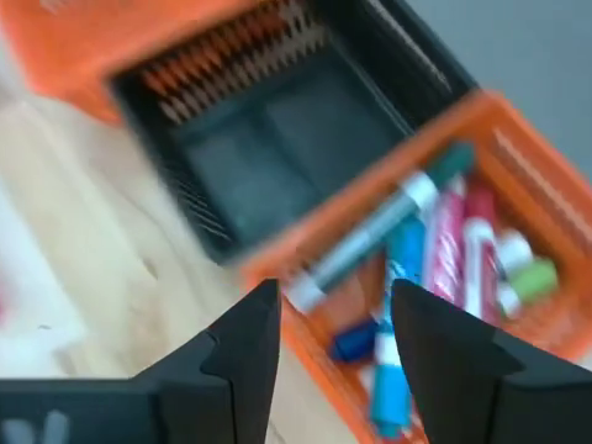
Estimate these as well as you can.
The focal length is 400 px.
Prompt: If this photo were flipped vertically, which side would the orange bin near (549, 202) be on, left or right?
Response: right

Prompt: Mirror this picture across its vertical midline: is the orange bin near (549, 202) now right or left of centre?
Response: left

